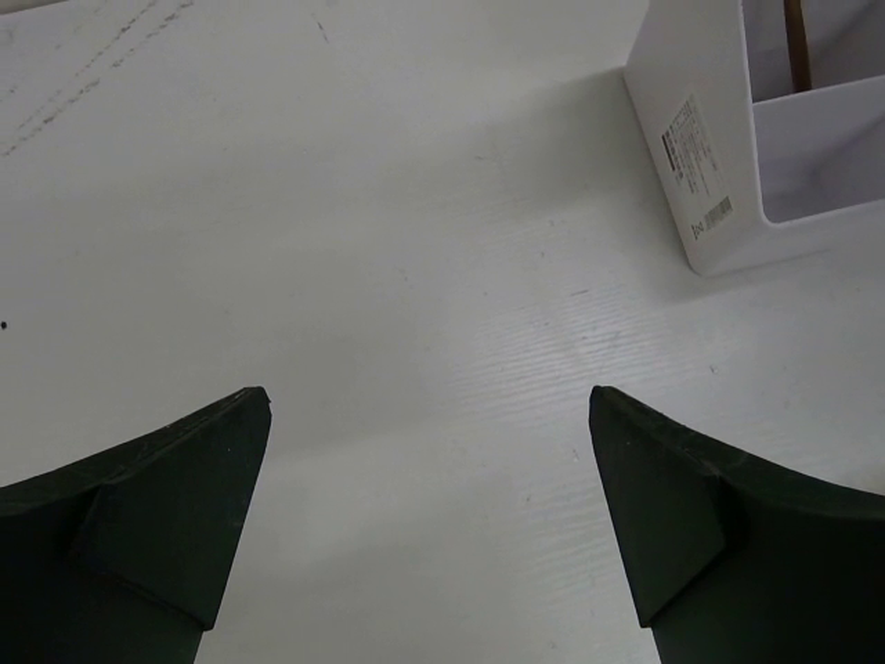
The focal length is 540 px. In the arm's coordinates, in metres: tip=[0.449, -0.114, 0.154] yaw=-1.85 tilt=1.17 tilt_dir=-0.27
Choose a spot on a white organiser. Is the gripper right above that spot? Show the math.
White organiser: pixel (696, 76)
Spot straight below the gripper: (439, 443)
Offset right in the picture ≈ 0.122 m
Offset up in the picture ≈ 0.161 m
Picture right, in the arm's axes = (cos(yaw), sin(yaw)) = (cos(-1.85), sin(-1.85)) = (-0.276, -0.961)
Picture up, in the arm's axes = (-sin(yaw), cos(yaw)) = (0.961, -0.276)
Move = offset right * picture right + offset up * picture up = 0.122 * (-0.276, -0.961) + 0.161 * (0.961, -0.276) = (0.121, -0.162) m
New position = tip + move = (0.449, -0.114) + (0.121, -0.162) = (0.570, -0.276) m
Length of the move = sqrt(0.121^2 + (-0.162)^2) = 0.202 m
Lined up (within 0.02 m)? 0.202 >= 0.02, so no
